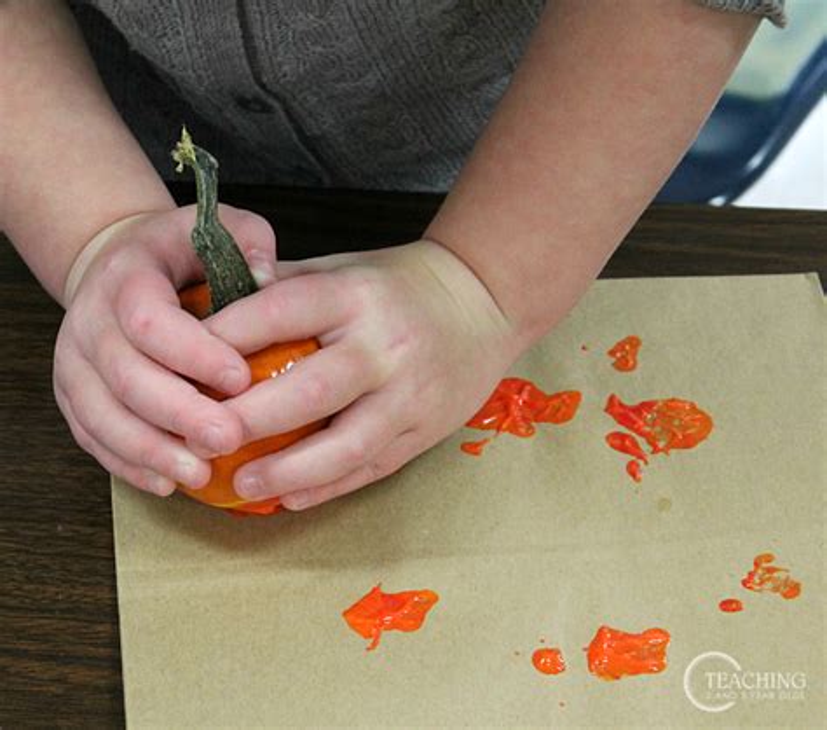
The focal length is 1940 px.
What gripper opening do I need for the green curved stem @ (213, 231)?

0.010 m wide.

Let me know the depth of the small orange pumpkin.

Somewhere near 0.629 m.

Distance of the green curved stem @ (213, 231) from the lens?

I'd say 0.594 m.

